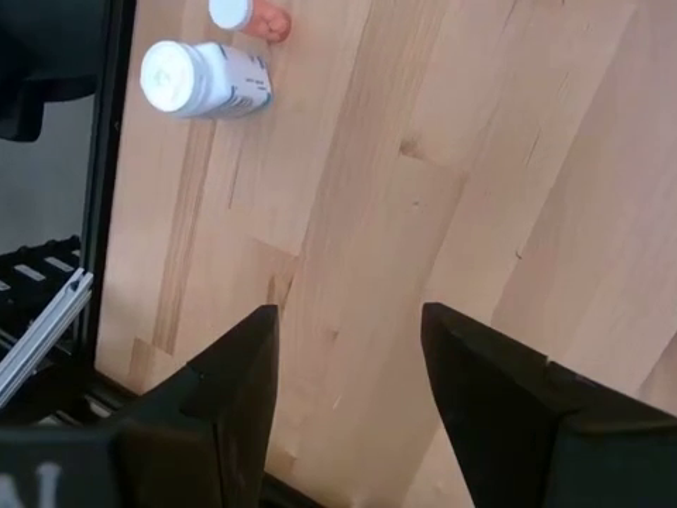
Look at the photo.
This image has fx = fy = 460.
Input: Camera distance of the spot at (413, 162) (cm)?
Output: 30.4 centimetres
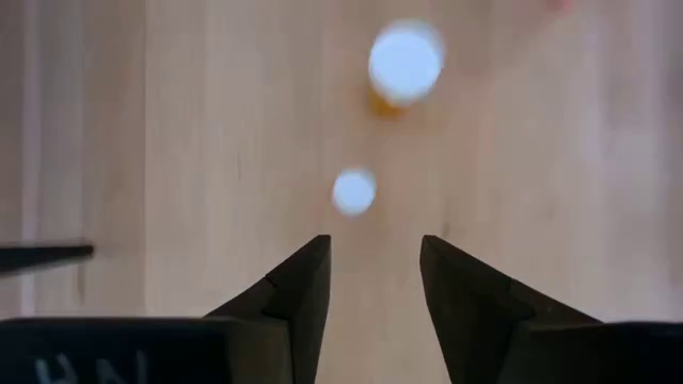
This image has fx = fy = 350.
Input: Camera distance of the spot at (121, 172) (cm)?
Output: 26.9 centimetres
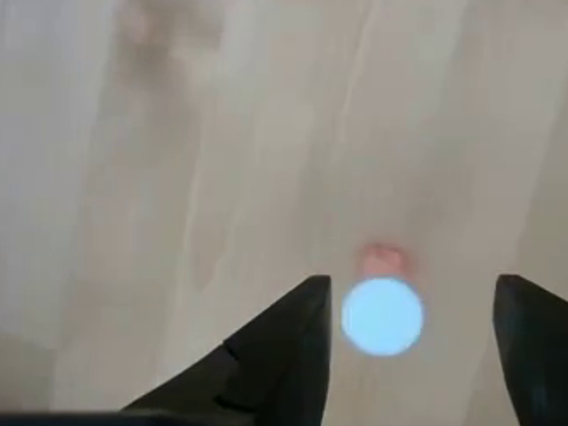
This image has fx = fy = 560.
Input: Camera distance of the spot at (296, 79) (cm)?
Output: 22.6 centimetres
